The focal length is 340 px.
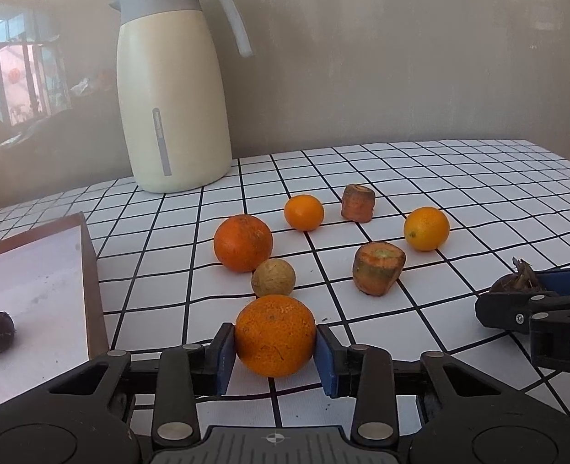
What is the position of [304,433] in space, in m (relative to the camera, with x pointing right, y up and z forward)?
(0.004, -0.039, 0.059)

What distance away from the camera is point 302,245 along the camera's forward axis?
27.0 cm

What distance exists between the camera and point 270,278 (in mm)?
202

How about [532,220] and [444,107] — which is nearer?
[532,220]

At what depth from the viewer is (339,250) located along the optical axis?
0.261m

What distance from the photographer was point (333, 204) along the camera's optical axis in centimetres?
33.3

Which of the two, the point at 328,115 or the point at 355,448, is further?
the point at 328,115

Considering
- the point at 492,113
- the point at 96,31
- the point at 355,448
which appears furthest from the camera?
the point at 492,113

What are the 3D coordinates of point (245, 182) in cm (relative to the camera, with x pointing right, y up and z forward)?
(-4.7, 5.9, 40.4)

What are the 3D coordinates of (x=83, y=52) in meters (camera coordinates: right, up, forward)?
(-0.305, 0.281, 0.408)

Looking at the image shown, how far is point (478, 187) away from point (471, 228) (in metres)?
0.111

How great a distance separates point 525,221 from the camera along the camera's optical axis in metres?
0.280

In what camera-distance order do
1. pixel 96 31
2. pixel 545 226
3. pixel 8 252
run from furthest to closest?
pixel 96 31, pixel 545 226, pixel 8 252

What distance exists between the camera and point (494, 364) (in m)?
0.149

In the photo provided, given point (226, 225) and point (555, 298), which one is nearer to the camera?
point (555, 298)

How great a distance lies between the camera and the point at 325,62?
18.78 inches

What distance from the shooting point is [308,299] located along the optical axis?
0.704ft

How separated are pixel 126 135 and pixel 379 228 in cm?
30.9

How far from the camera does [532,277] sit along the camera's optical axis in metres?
0.159

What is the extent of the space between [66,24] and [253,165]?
1.261 ft

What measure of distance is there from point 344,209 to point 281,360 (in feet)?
0.612

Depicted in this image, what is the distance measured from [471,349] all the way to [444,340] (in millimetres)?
17

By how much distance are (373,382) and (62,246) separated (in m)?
0.278
